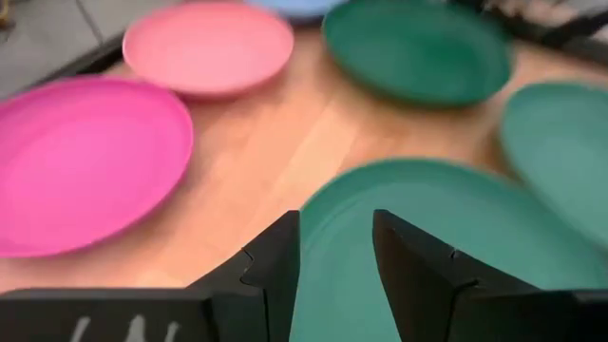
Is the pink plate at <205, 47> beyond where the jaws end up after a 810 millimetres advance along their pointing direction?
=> No.
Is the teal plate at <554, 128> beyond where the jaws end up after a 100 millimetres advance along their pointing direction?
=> Yes.
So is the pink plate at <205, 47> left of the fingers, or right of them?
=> Left.
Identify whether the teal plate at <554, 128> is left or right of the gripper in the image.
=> Right.
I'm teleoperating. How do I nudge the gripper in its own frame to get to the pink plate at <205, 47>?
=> 145 millimetres left, 75 millimetres up, 342 millimetres forward.
